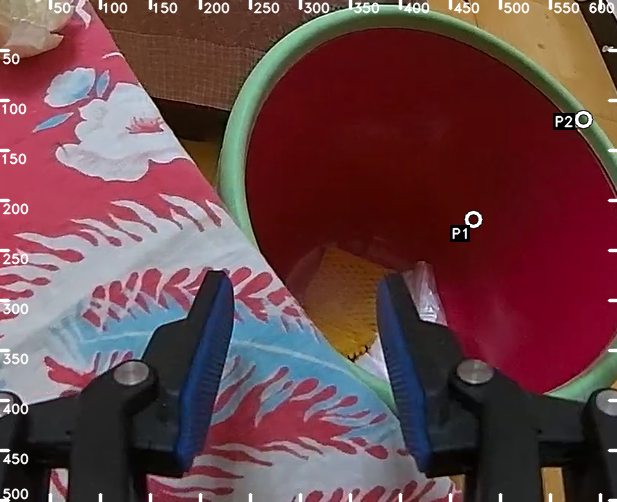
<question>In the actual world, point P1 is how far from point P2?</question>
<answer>About 13.8 cm.</answer>
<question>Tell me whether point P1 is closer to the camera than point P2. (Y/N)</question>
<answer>N.</answer>
